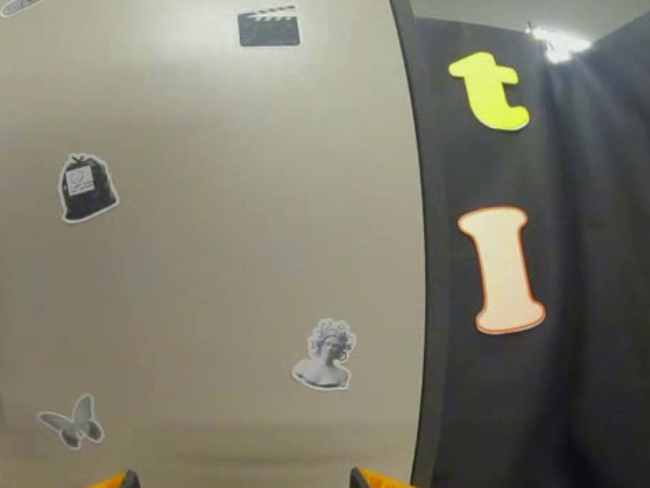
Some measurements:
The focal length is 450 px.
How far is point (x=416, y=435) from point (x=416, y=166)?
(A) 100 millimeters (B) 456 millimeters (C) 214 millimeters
(C) 214 millimeters
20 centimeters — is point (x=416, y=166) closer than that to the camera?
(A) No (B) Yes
(A) No
